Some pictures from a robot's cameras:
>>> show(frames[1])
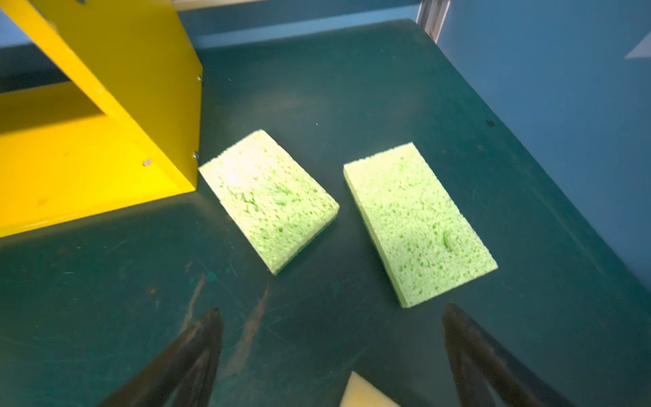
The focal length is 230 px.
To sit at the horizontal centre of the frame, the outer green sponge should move left.
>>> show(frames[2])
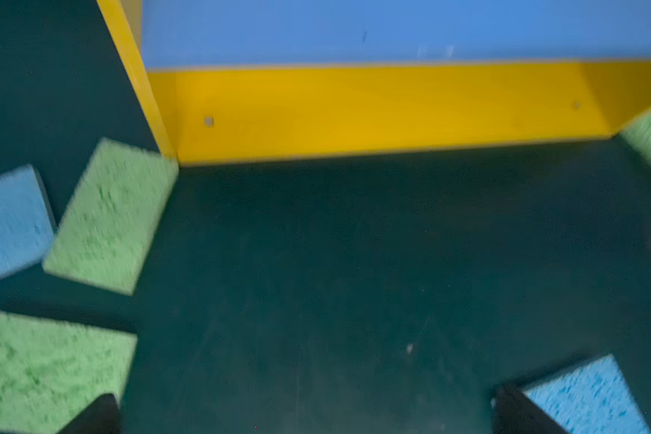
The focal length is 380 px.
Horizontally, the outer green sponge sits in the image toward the left.
